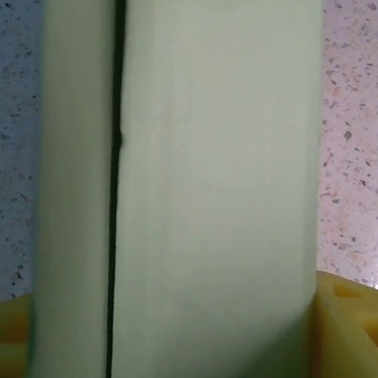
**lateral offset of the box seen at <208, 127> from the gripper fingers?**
left 0.001 m

